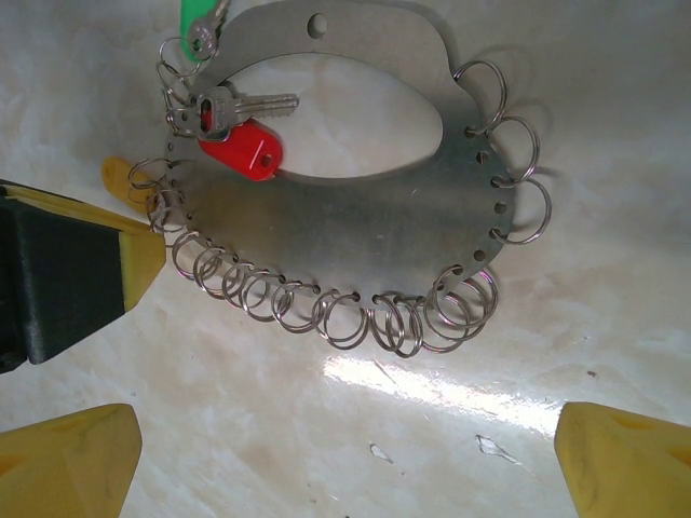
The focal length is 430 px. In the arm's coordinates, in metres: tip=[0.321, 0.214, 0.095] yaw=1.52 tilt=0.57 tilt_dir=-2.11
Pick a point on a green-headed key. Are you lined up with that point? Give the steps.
Green-headed key: at (197, 24)
Going straight down, the gripper lands at: (454, 317)
Error right in the image ≈ -0.122 m
Error up in the image ≈ 0.124 m
Image right, in the arm's axes = (cos(yaw), sin(yaw)) = (cos(1.52), sin(1.52)) = (0.051, 0.999)
Image up, in the arm's axes = (-sin(yaw), cos(yaw)) = (-0.999, 0.051)
Move = error right * image right + error up * image up = -0.122 * (0.051, 0.999) + 0.124 * (-0.999, 0.051) = (-0.130, -0.116) m
Goal = tip + move = (0.321, 0.214) + (-0.130, -0.116) = (0.191, 0.098) m
Length of the move = sqrt((-0.130)^2 + (-0.116)^2) = 0.174 m
Lined up (within 0.02 m)? 0.174 >= 0.02, so no
